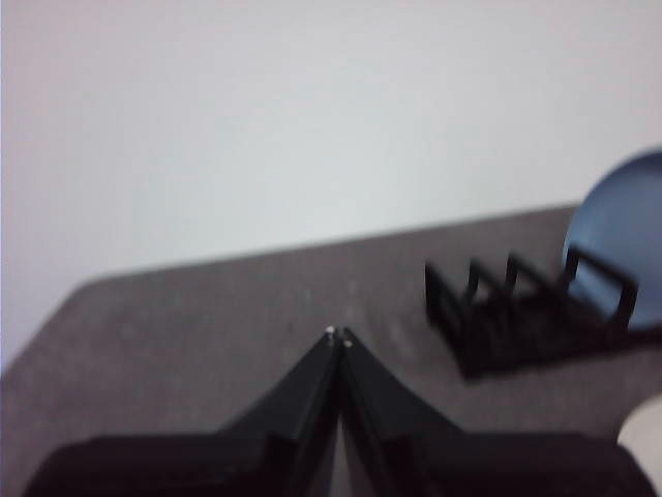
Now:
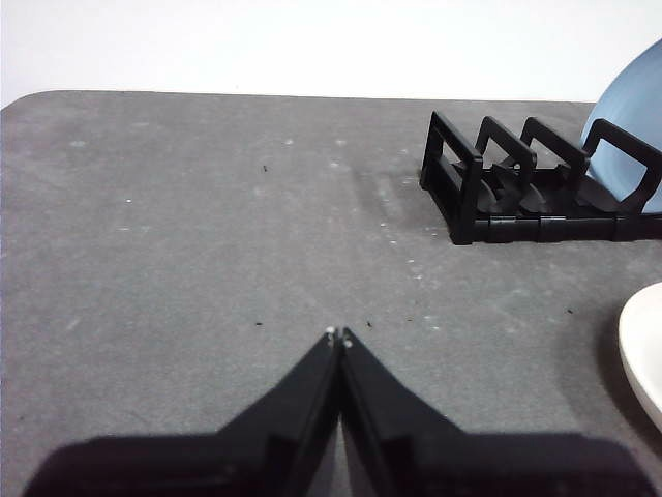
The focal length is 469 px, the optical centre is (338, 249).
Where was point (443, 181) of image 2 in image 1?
[446, 321]
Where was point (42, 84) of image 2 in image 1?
[92, 271]
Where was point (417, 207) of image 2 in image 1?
[427, 347]
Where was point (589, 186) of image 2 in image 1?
[575, 310]
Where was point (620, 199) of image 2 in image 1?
[604, 318]
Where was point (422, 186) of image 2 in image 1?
[429, 325]
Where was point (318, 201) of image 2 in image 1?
hidden
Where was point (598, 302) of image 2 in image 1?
[601, 427]
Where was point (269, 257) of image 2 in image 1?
hidden
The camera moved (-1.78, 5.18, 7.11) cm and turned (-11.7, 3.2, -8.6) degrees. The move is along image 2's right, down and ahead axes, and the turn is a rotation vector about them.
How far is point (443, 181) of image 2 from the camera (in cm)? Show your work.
Match in image 1: (446, 321)
Lens distortion: small
Without the rotation = (446, 321) rotated by (11.7, -3.2, 8.6) degrees = (413, 238)
Parallax in y = 238 − 181 = 57 px
Pixels from centre = 238 − 249 = -11 px
Depth = (focal length × move down − pixels from centre × move ahead) / parallax = (469 × 5.18 − (-11) × 7.11) / 57 = (2429.42 − (-78.21)) / 57 = 2507.63 / 57 = 44.0 cm
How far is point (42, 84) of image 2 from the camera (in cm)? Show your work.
Match in image 1: (92, 271)
Lens distortion: small
Without the rotation = (92, 271) rotated by (11.7, -3.2, 8.6) degrees = (59, 133)
Parallax in y = 133 − 84 = 49 px
Pixels from centre = 133 − 249 = -116 px
Depth = (focal length × move down − pixels from centre × move ahead) / parallax = (469 × 5.18 − (-116) × 7.11) / 49 = (2429.42 − (-824.76)) / 49 = 3254.18 / 49 = 66.4 cm
